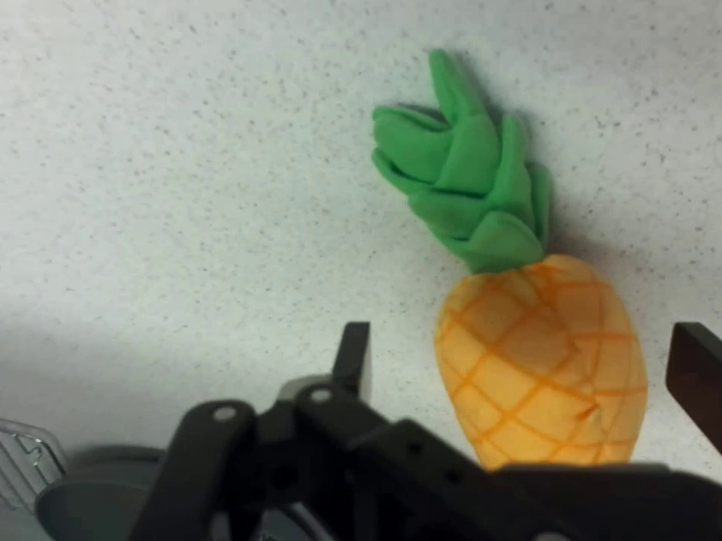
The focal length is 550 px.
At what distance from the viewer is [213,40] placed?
0.211m

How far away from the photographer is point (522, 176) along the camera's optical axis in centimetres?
20.0

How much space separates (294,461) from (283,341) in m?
0.205

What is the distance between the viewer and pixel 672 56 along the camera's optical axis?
0.172 metres

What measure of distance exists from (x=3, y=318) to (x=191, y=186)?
0.196m

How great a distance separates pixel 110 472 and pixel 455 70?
383mm

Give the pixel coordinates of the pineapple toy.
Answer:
[541, 364]

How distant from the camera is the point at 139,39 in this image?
21.9cm

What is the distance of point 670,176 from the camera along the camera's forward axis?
198mm

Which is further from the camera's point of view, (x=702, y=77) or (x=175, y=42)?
(x=175, y=42)

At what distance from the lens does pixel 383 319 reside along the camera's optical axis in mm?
286

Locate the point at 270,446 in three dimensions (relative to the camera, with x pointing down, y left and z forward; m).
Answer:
(0.035, 0.018, 0.113)

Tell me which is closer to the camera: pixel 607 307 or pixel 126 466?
pixel 607 307

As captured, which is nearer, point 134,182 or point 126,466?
point 134,182

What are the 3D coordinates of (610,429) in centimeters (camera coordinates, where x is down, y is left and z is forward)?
(5.2, -8.2, 17.5)

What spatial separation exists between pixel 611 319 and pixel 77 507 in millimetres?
450

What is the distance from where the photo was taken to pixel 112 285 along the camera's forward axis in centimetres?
32.2

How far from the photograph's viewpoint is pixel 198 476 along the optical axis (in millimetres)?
94
